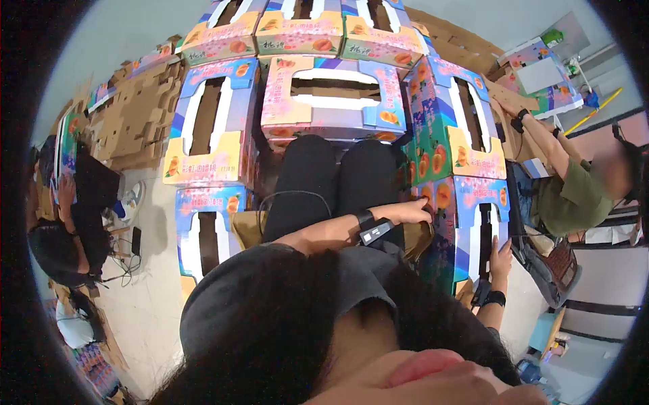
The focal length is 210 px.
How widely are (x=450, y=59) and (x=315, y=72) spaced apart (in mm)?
1079

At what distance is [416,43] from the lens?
48.8 cm

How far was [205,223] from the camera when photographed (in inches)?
20.03

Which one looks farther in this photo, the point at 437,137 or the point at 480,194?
the point at 437,137

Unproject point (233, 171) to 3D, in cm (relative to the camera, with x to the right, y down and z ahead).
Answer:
(-26.1, -6.9, 45.1)

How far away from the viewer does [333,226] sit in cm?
41.2

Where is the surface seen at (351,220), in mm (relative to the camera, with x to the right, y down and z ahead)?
(21, 43, 441)

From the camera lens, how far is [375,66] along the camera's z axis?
544mm

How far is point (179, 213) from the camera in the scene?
1.583ft

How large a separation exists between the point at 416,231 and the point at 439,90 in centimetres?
40.8

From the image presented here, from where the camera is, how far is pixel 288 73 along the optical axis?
1.617ft

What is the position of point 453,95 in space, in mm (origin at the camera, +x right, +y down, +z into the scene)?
(328, -307, 486)

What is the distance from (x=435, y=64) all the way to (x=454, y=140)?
10.28 inches

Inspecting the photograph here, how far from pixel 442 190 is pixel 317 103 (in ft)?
1.316

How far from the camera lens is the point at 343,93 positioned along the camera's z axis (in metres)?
0.596

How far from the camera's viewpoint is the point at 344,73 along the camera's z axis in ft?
1.732

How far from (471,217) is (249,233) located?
0.562 meters

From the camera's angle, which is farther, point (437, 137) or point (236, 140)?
point (437, 137)

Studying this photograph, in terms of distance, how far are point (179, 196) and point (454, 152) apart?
789 millimetres

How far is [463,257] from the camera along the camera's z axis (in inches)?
17.51
